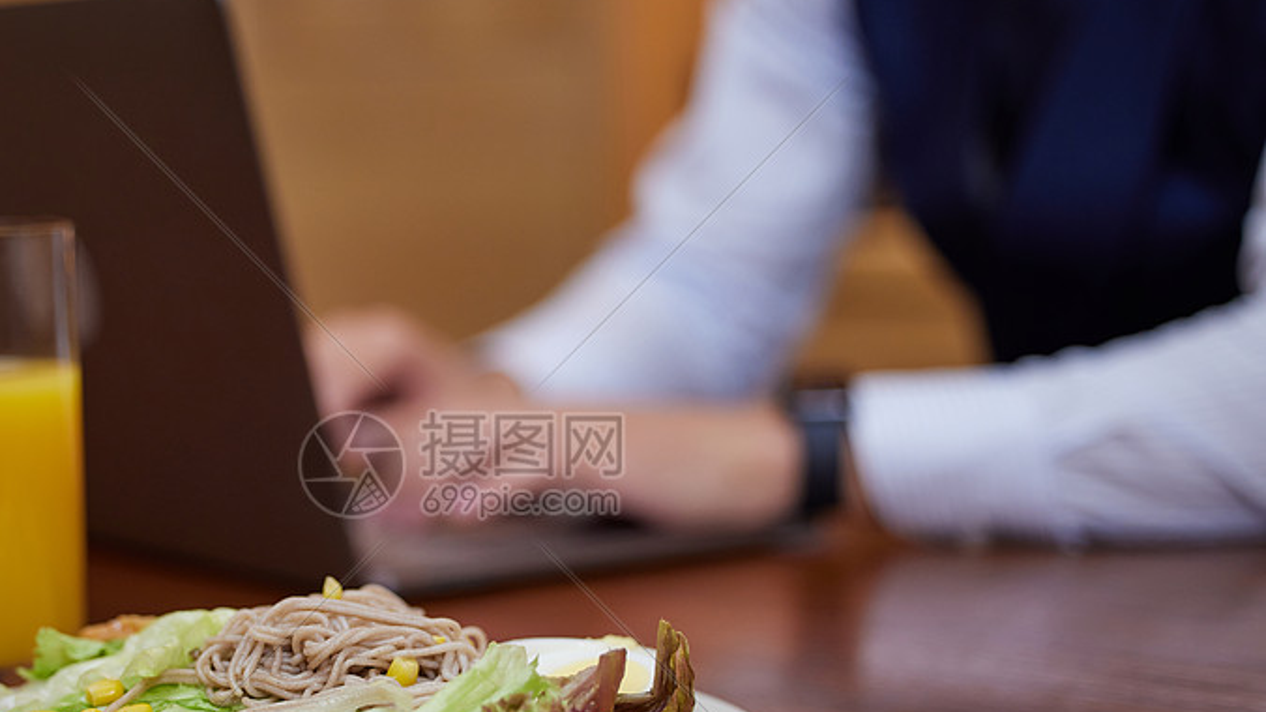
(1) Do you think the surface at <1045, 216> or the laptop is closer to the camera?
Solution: the laptop
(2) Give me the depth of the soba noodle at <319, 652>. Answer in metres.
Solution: 0.704 meters
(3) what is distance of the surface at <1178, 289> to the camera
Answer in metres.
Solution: 1.395 meters
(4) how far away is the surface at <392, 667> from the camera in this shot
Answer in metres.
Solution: 0.698 meters
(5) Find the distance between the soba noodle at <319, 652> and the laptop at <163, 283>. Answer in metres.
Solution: 0.318 meters
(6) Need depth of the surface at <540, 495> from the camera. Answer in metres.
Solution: 1.147 meters
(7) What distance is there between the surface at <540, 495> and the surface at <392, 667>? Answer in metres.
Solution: 0.454 meters
